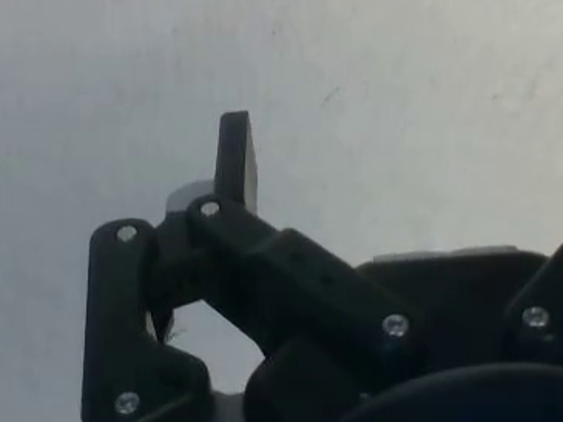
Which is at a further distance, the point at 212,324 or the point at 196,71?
the point at 212,324

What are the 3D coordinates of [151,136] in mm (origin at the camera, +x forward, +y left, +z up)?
(479, 66, 38)

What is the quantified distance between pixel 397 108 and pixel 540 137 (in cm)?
7.5

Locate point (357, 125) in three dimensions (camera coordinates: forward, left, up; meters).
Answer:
(0.473, -0.038, 0.043)

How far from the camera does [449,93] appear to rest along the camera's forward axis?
0.462 m

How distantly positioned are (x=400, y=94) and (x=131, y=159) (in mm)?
141

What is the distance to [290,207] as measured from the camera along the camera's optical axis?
0.499 metres

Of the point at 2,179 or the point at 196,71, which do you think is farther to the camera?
the point at 2,179

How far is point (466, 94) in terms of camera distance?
462 millimetres

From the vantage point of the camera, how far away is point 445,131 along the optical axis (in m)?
0.473

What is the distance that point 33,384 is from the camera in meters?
0.570

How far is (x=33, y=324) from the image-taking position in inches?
21.47

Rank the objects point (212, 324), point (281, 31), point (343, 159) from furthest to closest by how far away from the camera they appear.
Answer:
point (212, 324) → point (343, 159) → point (281, 31)

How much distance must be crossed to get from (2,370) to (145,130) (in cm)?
19.0

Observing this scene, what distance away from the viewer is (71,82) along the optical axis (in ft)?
1.523

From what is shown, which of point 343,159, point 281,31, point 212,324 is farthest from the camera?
point 212,324

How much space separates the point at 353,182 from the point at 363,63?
0.066 meters

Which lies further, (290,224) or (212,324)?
(212,324)

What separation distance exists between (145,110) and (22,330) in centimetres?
16.5

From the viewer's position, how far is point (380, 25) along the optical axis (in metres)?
0.445

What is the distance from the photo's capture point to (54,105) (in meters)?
0.472

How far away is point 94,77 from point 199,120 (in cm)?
5.5

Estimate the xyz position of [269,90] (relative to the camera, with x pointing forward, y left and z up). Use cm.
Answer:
(46.4, 0.6, 6.0)
